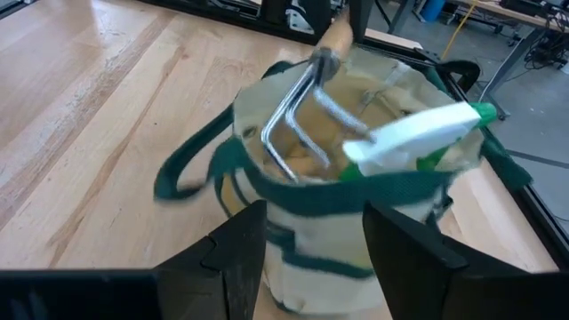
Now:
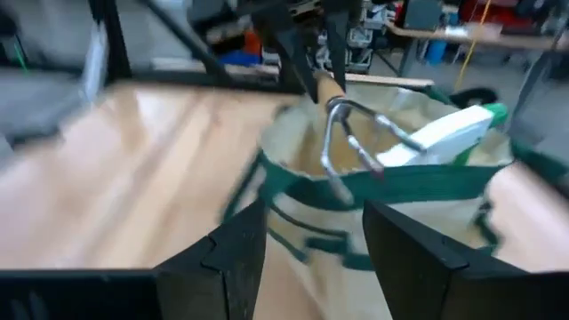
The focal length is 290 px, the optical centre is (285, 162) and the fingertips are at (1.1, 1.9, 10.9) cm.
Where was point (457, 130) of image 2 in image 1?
[440, 128]
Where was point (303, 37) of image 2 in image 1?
out of view
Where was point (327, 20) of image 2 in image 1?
out of view
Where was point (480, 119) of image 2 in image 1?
[466, 119]
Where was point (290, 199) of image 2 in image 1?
[245, 178]
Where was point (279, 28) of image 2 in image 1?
out of view
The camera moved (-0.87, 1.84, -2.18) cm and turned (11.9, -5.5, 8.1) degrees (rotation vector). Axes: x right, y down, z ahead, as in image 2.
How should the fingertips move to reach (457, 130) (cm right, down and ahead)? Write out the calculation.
Same point in image 1: (440, 128)
Lens distortion: small
Corrected for the turn = (440, 128) rotated by (-11.9, 5.5, -8.1) degrees = (473, 163)
Shift in y = 163 - 130 = 33 px
Pixels from centre = 163 - 162 = 1 px
Depth = (focal length * move down - pixels from centre * move ahead) / shift = (290 * 1.84 - 1 * (-2.18)) / 33 = (533.6 - (-2.18)) / 33 = 535.78 / 33 = 16.2 cm
Right of the camera = (x - centre x) * depth / focal length = (457 - 285) * 16.2 / 290 = 9.6 cm
Down from the camera = (y - centre y) * depth / focal length = (130 - 162) * 16.2 / 290 = -1.8 cm
Offset = (right, down, depth) - fingertips = (9.6, -1.8, 16.2) - (1.1, 1.9, 10.9) = (8.5, -3.7, 5.3) cm
Would the fingertips close on that exact spot? no
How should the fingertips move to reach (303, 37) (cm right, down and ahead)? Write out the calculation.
Same point in image 1: out of view, so can't triangulate
Depth by eye: about 23.2 cm
Right of the camera = (x - centre x) * depth / focal length = (303 - 285) * 23.2 / 290 = 1.4 cm
Down from the camera = (y - centre y) * depth / focal length = (37 - 162) * 23.2 / 290 = -10.0 cm
Offset = (right, down, depth) - fingertips = (1.4, -10.0, 23.2) - (1.1, 1.9, 10.9) = (0.3, -11.9, 12.3) cm
Would the fingertips close on that exact spot? no
